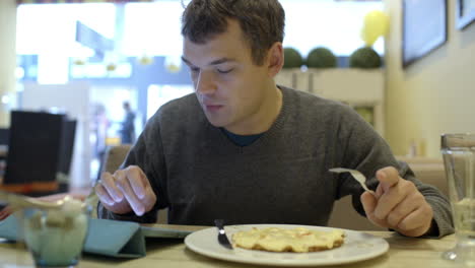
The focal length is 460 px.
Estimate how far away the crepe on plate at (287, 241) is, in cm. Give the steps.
Edges: (230, 239), (344, 239)
Actual span across the view ~ 17.0 cm
Span in the image = 344 - 230 = 114 px
Distance from the camera = focal length * actual span / span in the image = 460 * 17.0 / 114 = 68.6 cm
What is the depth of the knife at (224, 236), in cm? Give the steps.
Edges: (216, 219), (227, 248)
Actual span across the view ~ 4.8 cm
Span in the image = sqrt((227 - 216)**2 + (248 - 219)**2) = 31 px
Distance from the camera = focal length * actual span / span in the image = 460 * 4.8 / 31 = 71.2 cm
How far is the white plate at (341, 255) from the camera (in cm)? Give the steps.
Edges: (185, 245), (389, 245)
Actual span across the view ~ 27.8 cm
Span in the image = 389 - 185 = 204 px
Distance from the camera = focal length * actual span / span in the image = 460 * 27.8 / 204 = 62.7 cm
